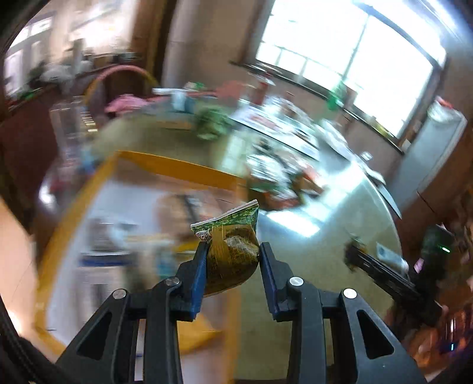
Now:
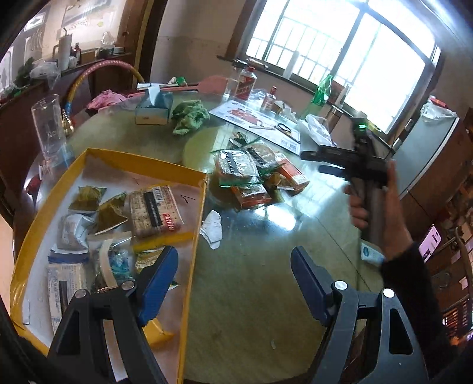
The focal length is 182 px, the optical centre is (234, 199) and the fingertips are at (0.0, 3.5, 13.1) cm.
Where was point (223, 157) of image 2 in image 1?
[252, 162]
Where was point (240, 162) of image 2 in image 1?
[269, 167]
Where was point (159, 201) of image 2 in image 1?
[194, 203]
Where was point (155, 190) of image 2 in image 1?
[189, 193]
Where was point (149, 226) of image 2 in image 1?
[187, 228]
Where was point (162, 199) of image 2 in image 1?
[198, 202]
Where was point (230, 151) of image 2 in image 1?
[258, 157]
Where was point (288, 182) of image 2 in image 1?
[312, 186]
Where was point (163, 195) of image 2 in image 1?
[198, 198]
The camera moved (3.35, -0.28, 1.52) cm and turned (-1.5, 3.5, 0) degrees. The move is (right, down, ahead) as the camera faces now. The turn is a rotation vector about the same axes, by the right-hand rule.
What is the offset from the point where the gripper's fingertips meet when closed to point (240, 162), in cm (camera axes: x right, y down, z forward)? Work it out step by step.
Match in image 1: (269, 167)
Lens distortion: small
With the camera's turn undone = (269, 167) rotated by (1.5, -3.5, 0) degrees = (258, 162)
Parallax in x = 258 - 240 = 18 px
Pixels from centre = 258 - 234 = 24 px
Depth = (focal length * move right - pixels from centre * move ahead) / parallax = (182 * 3.35 - 24 * 1.52) / 18 = (609.7 - 36.48) / 18 = 573.22 / 18 = 31.8 cm
Right of the camera = (x - centre x) * depth / focal length = (240 - 234) * 31.8 / 182 = 1.0 cm
Down from the camera = (y - centre y) * depth / focal length = (162 - 199) * 31.8 / 182 = -6.5 cm
From the fingertips = (right, down, depth) - fingertips = (1.0, -6.5, 31.8) - (0.0, 3.5, 13.1) = (1.0, -10.0, 18.7) cm
Between the fingers? no
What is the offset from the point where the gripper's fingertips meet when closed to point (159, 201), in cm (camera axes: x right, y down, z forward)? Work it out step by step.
Match in image 1: (194, 203)
Lens distortion: too large to triangulate
Depth: about 23.6 cm
Right of the camera: about -10.3 cm
Down from the camera: about 0.2 cm
From the fingertips = (right, down, depth) - fingertips = (-10.3, 0.2, 23.6) - (0.0, 3.5, 13.1) = (-10.3, -3.3, 10.5) cm
Between the fingers? no
